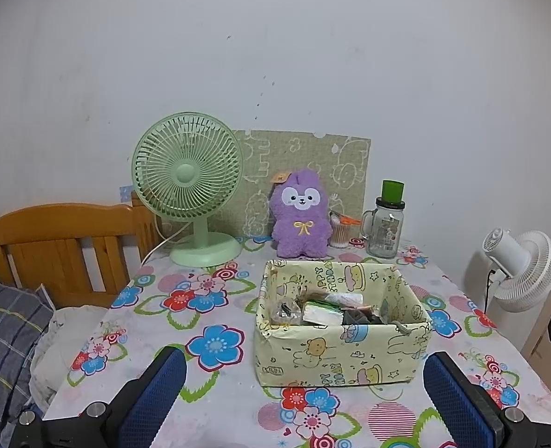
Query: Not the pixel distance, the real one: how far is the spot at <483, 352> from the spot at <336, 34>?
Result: 78.1 cm.
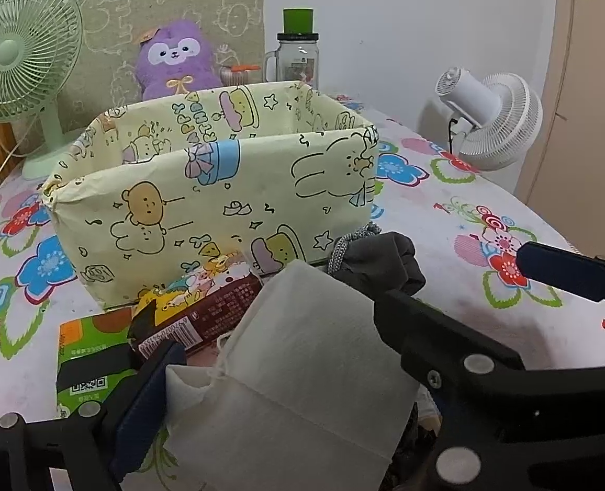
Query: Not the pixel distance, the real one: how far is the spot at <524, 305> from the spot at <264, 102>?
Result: 28.1 cm.
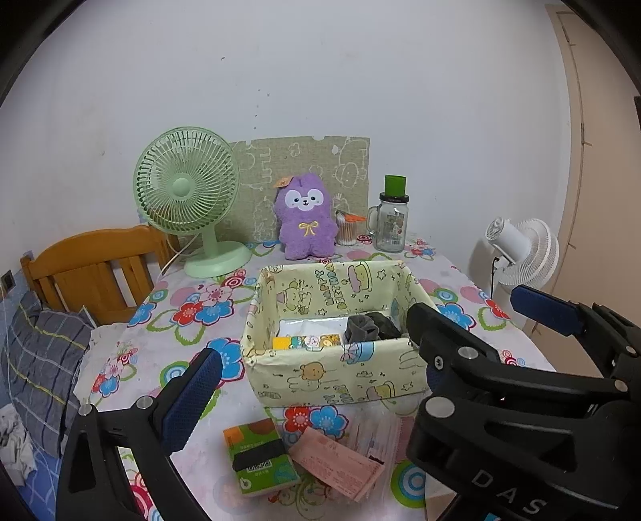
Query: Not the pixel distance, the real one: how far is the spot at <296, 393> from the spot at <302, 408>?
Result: 4.4 cm.
